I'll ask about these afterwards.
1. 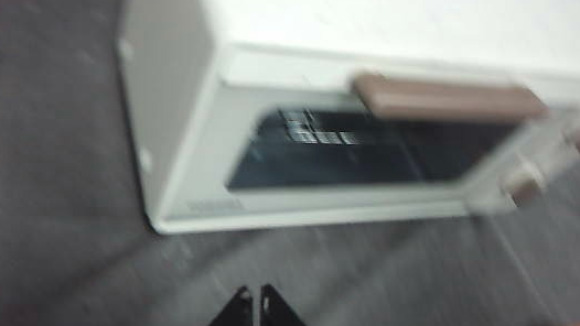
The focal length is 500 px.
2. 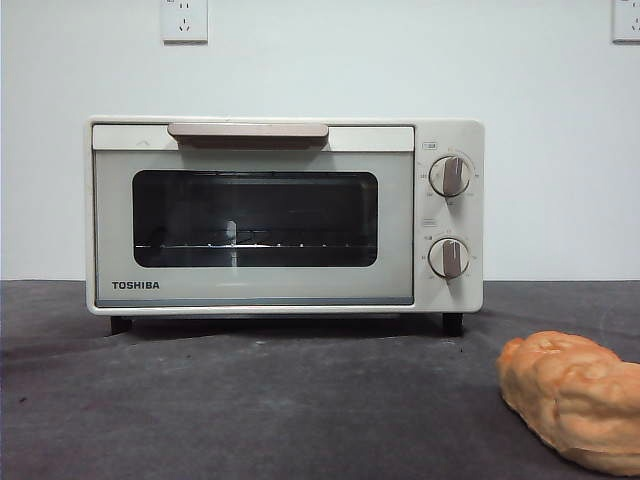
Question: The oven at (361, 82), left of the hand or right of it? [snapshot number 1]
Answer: right

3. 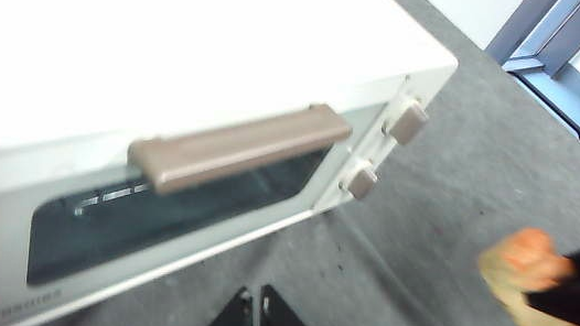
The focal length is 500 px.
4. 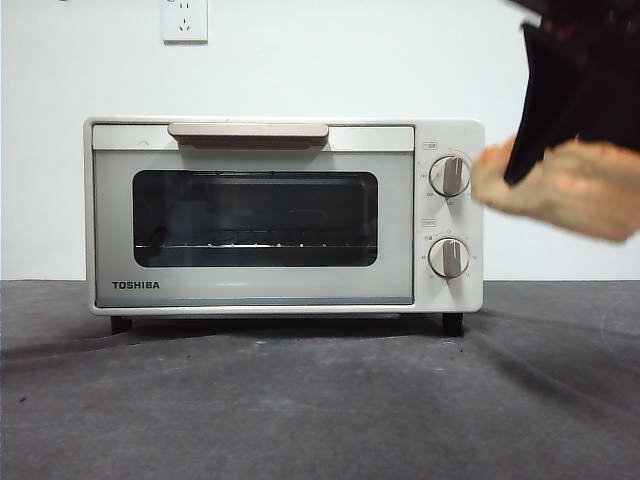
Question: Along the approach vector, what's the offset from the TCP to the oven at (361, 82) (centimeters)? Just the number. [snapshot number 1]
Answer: 16.0

